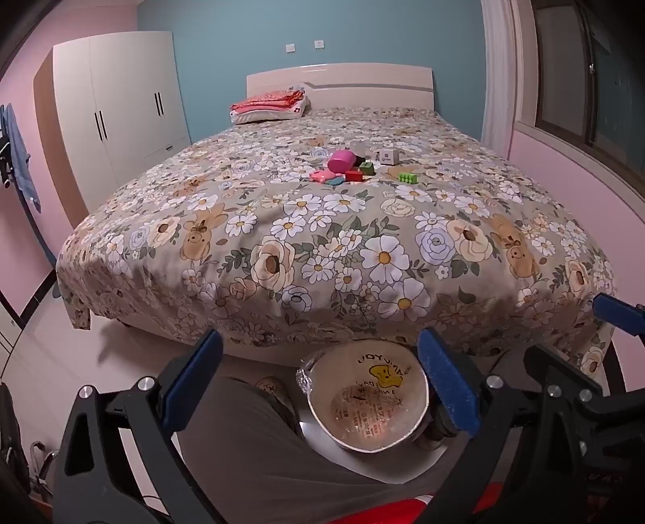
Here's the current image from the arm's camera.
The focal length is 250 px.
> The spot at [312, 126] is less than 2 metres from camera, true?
yes
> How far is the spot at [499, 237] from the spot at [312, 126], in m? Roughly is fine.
about 1.30 metres
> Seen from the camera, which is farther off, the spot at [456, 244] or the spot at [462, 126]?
the spot at [462, 126]
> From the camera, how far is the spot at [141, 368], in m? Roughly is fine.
about 0.77 metres
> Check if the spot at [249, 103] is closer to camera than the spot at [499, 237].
no
